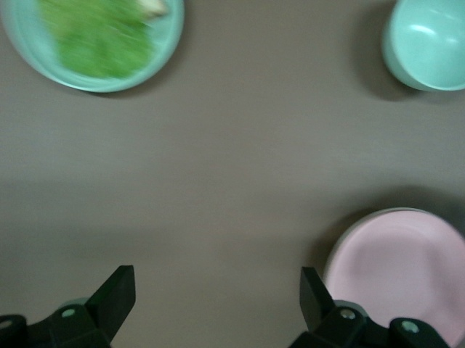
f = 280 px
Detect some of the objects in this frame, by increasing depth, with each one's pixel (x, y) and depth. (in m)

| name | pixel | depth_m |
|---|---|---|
| green shredded vegetable | [95, 38] | 0.326 |
| turquoise plate | [22, 21] | 0.329 |
| turquoise bowl | [423, 42] | 0.357 |
| pink plate | [397, 262] | 0.361 |

